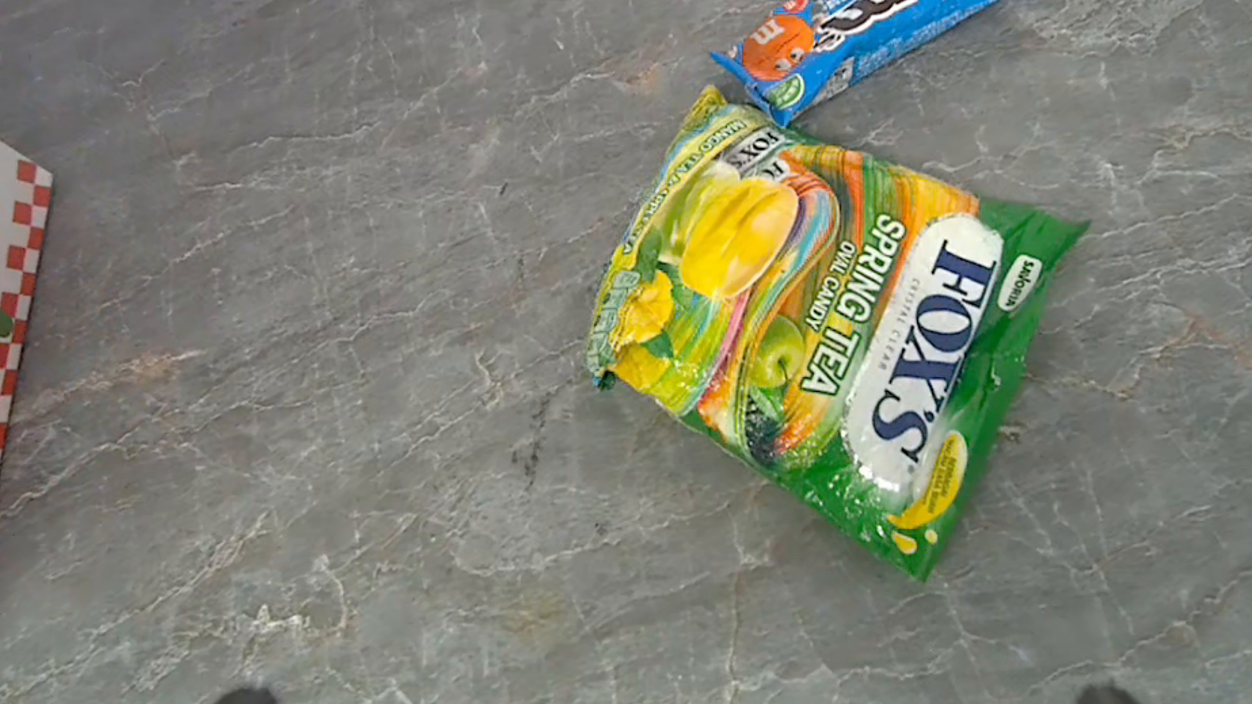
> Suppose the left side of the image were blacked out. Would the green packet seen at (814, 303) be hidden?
no
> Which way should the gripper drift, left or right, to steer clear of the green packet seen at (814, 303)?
left
